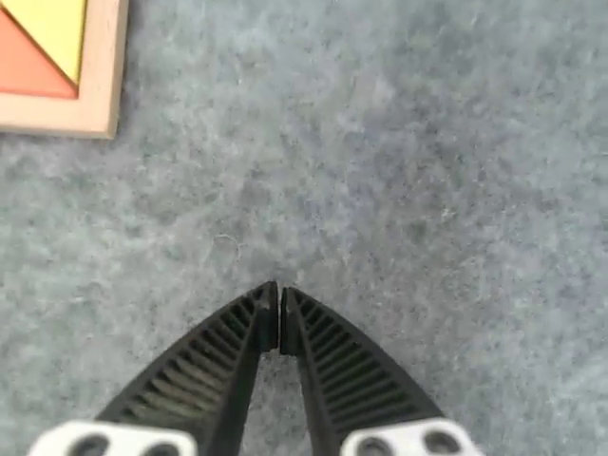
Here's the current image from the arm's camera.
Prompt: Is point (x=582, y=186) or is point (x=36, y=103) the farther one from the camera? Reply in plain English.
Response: Given point (x=582, y=186) and point (x=36, y=103), the farther one from the lens is point (x=582, y=186).

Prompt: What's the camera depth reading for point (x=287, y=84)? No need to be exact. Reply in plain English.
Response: In camera coordinates, point (x=287, y=84) has a depth of 14 centimetres.

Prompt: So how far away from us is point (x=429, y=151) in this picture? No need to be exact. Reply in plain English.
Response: The image puts point (x=429, y=151) at a depth of 14 centimetres.

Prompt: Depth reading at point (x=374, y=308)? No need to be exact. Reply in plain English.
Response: From the lens, point (x=374, y=308) is about 14 centimetres away.

